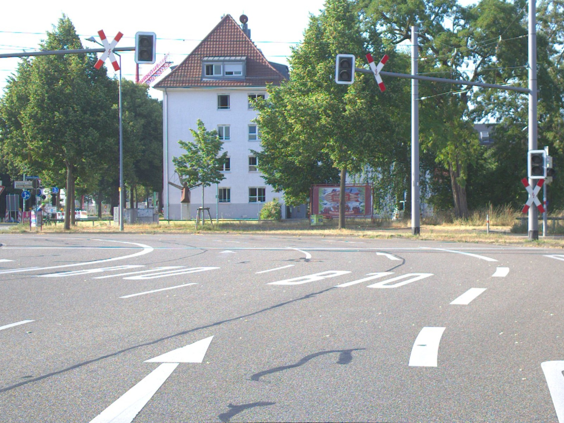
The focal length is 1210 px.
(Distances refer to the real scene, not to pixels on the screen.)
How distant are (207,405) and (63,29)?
62.7 meters

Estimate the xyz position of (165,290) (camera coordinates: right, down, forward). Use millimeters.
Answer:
(-1776, 1199, 18436)

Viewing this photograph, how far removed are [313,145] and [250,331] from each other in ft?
147

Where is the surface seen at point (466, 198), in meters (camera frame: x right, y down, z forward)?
(9.89, -0.70, 64.66)

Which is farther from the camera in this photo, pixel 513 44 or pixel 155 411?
pixel 513 44

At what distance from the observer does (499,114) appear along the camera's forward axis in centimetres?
6865

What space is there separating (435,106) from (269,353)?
4823 centimetres

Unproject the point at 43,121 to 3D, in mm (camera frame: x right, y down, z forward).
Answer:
(-13040, -4905, 66226)

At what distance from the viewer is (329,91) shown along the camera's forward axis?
55710 millimetres

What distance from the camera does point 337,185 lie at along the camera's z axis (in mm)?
69110

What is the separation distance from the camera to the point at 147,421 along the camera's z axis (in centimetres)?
816

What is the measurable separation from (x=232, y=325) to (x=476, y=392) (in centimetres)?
486

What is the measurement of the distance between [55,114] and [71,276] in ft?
151

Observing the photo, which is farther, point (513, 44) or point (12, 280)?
point (513, 44)

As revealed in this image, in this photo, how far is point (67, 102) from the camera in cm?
6721

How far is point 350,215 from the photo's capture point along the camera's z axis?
187 ft

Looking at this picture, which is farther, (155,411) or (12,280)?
(12,280)

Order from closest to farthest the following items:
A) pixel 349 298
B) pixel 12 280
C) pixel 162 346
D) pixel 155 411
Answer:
pixel 155 411, pixel 162 346, pixel 349 298, pixel 12 280

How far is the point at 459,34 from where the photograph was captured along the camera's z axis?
194ft

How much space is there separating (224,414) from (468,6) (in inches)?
2109

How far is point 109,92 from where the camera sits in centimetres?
6719

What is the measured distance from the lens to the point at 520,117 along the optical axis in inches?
2677

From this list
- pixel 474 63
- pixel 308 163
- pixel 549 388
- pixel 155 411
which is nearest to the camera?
pixel 155 411
